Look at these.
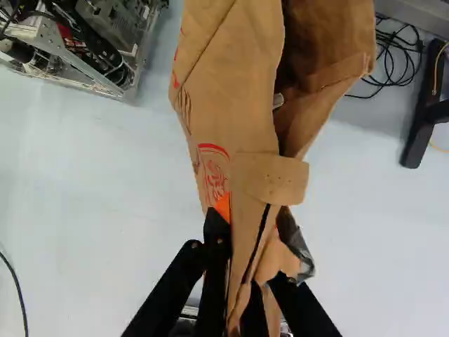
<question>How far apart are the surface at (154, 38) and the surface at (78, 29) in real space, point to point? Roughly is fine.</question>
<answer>403mm.</answer>
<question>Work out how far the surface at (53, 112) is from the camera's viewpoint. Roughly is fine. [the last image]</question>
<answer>708mm.</answer>
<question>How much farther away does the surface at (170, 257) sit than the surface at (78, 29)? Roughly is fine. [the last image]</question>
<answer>351mm.</answer>
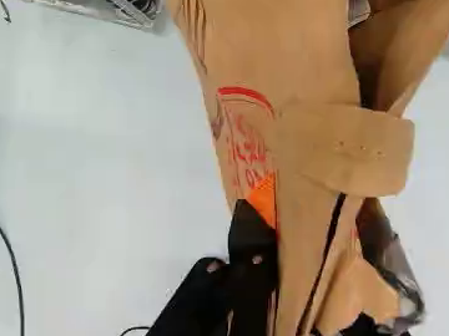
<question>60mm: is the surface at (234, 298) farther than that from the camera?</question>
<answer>Yes.</answer>
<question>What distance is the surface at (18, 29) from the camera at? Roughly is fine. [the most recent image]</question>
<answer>1180mm.</answer>
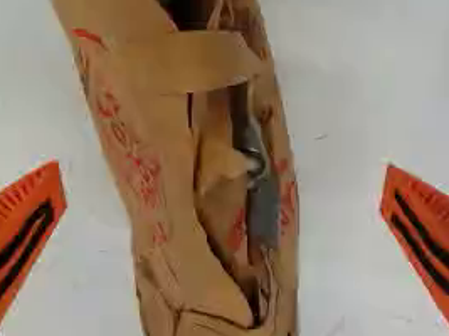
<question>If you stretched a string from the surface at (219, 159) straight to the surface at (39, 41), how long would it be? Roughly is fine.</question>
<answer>363mm.</answer>
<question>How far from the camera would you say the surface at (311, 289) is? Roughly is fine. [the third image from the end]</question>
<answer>728mm.</answer>
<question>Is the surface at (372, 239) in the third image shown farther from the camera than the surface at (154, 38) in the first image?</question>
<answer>No.</answer>
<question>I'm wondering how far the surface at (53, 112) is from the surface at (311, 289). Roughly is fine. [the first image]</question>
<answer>1380mm.</answer>
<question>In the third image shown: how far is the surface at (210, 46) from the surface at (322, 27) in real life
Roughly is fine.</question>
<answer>325mm.</answer>
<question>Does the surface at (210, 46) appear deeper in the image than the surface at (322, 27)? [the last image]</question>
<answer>No.</answer>
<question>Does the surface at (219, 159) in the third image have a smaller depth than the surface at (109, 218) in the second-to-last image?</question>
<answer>Yes.</answer>
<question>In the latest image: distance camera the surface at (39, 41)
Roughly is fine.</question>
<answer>411mm.</answer>
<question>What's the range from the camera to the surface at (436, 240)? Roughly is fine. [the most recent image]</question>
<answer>145mm.</answer>
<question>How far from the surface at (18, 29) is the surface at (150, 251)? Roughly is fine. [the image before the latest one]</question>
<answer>953mm.</answer>
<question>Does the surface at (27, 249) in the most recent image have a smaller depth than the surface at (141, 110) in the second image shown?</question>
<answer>Yes.</answer>
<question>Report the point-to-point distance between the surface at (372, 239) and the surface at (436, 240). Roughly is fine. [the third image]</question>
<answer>376mm.</answer>
